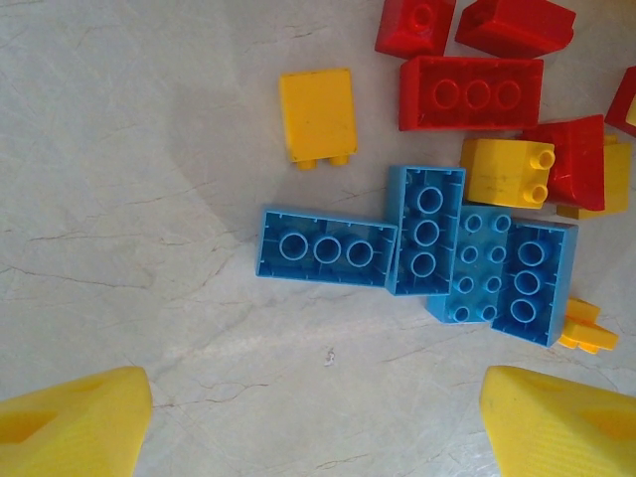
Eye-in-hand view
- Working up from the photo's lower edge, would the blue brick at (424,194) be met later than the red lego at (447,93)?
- No.
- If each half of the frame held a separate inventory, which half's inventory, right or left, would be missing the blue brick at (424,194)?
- Left.
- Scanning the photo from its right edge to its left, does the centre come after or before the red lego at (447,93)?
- After.
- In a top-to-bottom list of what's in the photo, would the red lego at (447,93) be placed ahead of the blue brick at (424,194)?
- Yes.
